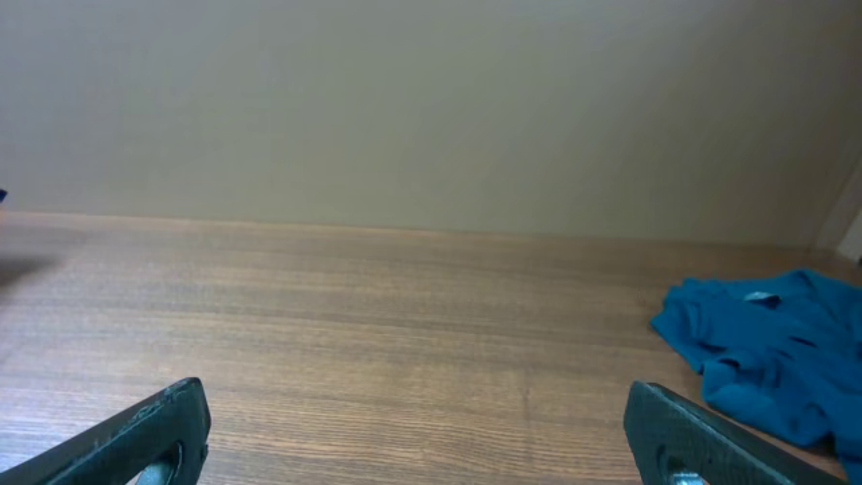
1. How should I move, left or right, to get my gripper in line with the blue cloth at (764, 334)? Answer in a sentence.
To line up with the blue cloth at (764, 334), the gripper must shift right.
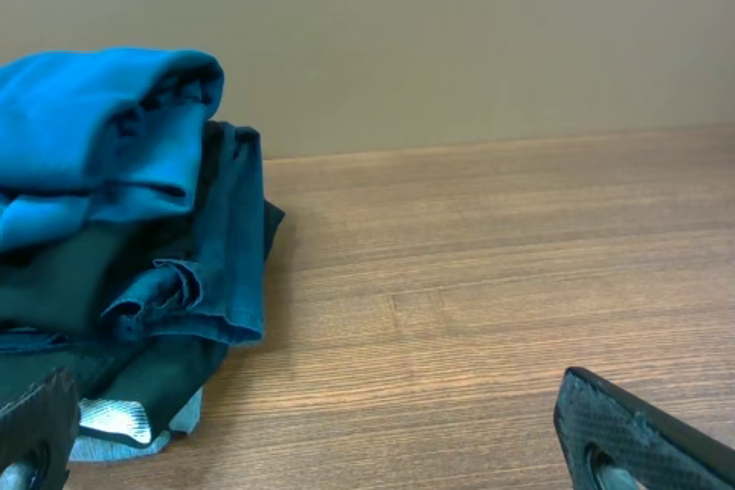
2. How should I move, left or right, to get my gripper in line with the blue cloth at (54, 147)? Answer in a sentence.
To line up with the blue cloth at (54, 147), the gripper must shift left.
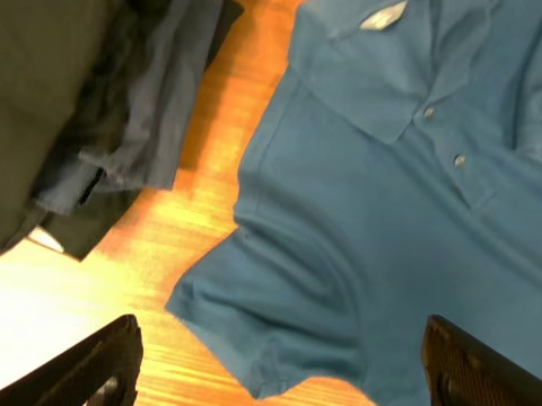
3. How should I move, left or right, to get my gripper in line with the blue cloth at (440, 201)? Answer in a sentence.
To line up with the blue cloth at (440, 201), the gripper must shift right.
